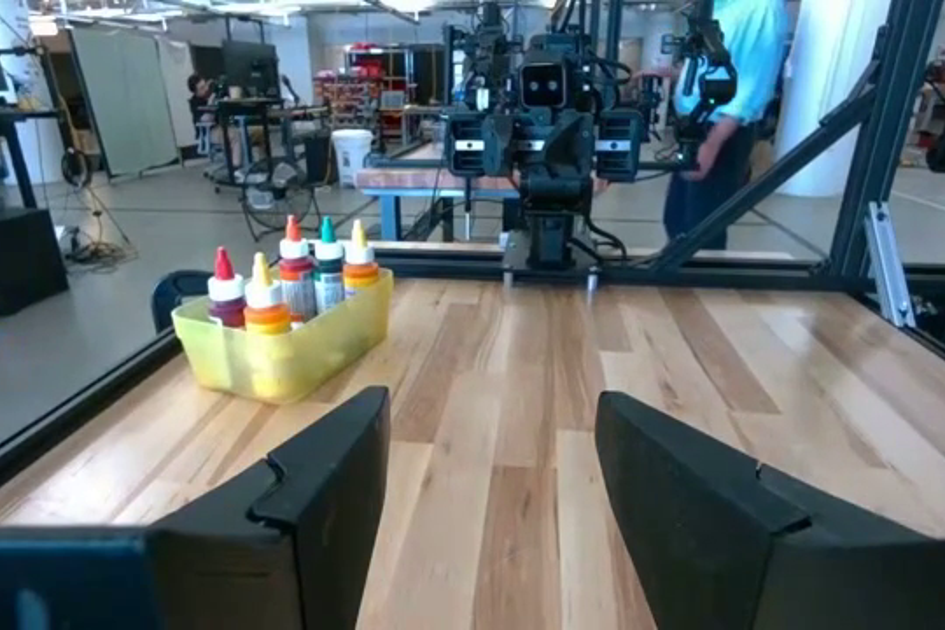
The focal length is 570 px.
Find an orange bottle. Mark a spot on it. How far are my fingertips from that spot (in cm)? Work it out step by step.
Where the fingertips would meet: pixel (504, 419), depth ≈ 11.0 cm
Orange bottle: pixel (361, 268), depth ≈ 54.9 cm
Forward = object depth - fingertip depth = 54.9 - 11.0 = 43.9 cm
Right of the fingertips ≈ -9.7 cm
Down from the fingertips ≈ -6.9 cm
Total distance = √(forward² + right² + down²) = √(43.9² + (-9.7)² + (-6.9)²) = 45.5 cm
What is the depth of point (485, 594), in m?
0.29
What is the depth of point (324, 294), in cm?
57.3
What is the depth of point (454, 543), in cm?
32.5
